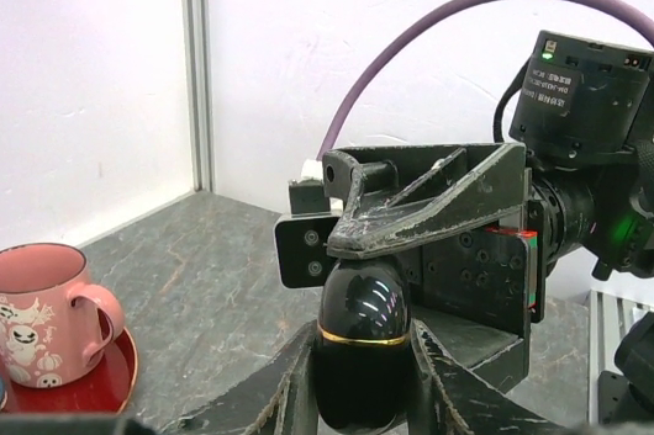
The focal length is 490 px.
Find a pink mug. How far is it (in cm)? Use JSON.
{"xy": [40, 298], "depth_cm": 41.1}
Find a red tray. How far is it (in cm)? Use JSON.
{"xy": [104, 391], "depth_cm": 47.2}
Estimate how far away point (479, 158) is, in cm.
17.5
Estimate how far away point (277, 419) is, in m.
0.080
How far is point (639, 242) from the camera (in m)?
0.258
